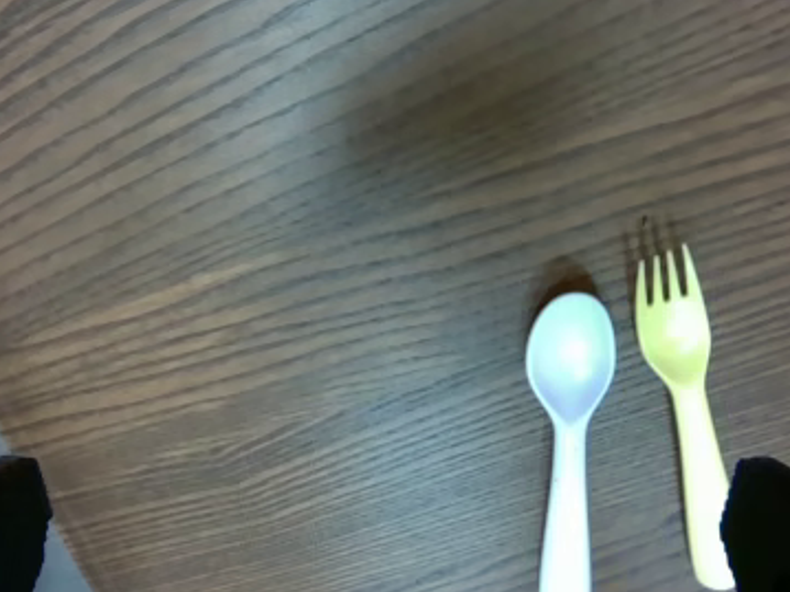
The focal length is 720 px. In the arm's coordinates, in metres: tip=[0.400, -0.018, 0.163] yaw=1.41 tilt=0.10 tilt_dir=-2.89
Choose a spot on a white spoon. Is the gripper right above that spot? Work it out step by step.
White spoon: pixel (573, 335)
Going straight down, the gripper lands at: (396, 176)
Error right in the image ≈ 0.066 m
Error up in the image ≈ -0.055 m
Image right, in the arm's axes = (cos(yaw), sin(yaw)) = (cos(1.41), sin(1.41)) = (0.160, 0.987)
Image up, in the arm's axes = (-sin(yaw), cos(yaw)) = (-0.987, 0.160)
Move = error right × image right + error up × image up = 0.066 × (0.160, 0.987) + (-0.055) × (-0.987, 0.160) = (0.065, 0.056) m
Target = tip + move = (0.400, -0.018) + (0.065, 0.056) = (0.465, 0.038) m
Length of the move = √(0.065² + 0.056²) = 0.086 m
Lined up (within 0.02 m)? 0.086 ≥ 0.02, so no
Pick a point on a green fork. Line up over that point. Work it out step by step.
Green fork: pixel (672, 318)
Going straight down, the gripper lands at: (396, 176)
Error right in the image ≈ 0.101 m
Error up in the image ≈ -0.048 m
Image right, in the arm's axes = (cos(yaw), sin(yaw)) = (cos(1.41), sin(1.41)) = (0.160, 0.987)
Image up, in the arm's axes = (-sin(yaw), cos(yaw)) = (-0.987, 0.160)
Move = error right × image right + error up × image up = 0.101 × (0.160, 0.987) + (-0.048) × (-0.987, 0.160) = (0.064, 0.092) m
Target = tip + move = (0.400, -0.018) + (0.064, 0.092) = (0.464, 0.074) m
Length of the move = √(0.064² + 0.092²) = 0.112 m
Lined up already (within 0.02 m)? 0.112 ≥ 0.02, so no
